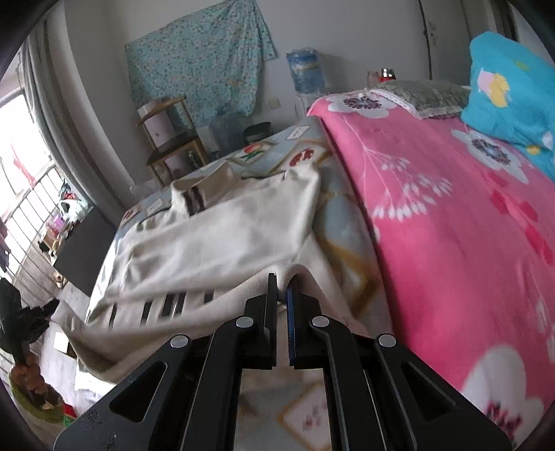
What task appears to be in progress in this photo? A pale piece of cloth, possibly a garment, is being spread out or folded on a bed.
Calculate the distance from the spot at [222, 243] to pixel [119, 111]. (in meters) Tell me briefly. approx 1.869 m
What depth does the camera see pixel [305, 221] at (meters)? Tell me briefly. It's roughly 0.304 m from the lens.
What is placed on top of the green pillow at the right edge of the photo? The pillow at the right edge is blue, not green.
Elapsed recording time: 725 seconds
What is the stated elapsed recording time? 725 seconds
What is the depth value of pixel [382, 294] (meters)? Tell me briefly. Somewhere near 0.220 m.
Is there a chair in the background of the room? Yes, there is a chair.
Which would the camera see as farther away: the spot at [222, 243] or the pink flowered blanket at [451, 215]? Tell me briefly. My answer is the spot at [222, 243].
